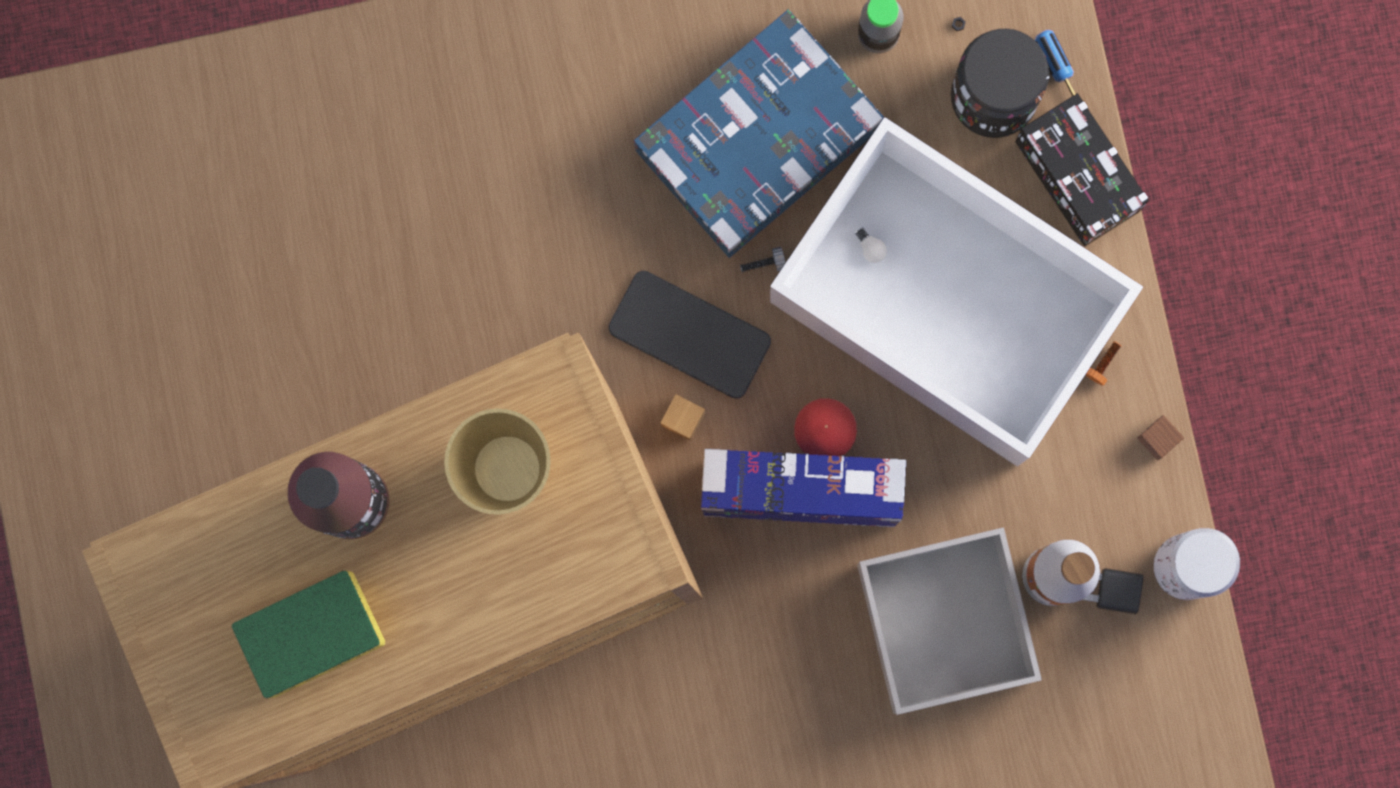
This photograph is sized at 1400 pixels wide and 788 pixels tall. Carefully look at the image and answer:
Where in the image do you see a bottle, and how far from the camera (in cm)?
[880,25], 271.3 cm

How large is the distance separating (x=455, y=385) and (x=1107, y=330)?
743 mm

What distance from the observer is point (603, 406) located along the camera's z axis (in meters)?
2.205

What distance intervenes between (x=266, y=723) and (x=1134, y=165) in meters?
1.784

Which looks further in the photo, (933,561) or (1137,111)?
(1137,111)

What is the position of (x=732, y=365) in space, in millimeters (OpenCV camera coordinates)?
(33, -29, 2772)

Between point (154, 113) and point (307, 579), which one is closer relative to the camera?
point (307, 579)

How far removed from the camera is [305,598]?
85.03 inches

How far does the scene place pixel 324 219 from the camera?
280.3cm

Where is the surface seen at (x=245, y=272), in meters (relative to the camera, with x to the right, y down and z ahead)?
(-0.464, -0.124, 2.800)

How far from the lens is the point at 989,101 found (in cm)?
267.1

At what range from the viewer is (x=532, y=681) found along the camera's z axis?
2.753 meters

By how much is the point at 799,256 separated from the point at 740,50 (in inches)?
9.16

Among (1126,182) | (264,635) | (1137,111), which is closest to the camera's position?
(264,635)

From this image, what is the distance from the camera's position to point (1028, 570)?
269.3 cm

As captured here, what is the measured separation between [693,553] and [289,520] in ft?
2.132

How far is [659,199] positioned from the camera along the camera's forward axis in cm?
279.8

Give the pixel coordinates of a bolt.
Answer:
[1103, 365]

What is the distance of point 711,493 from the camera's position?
2.613 metres
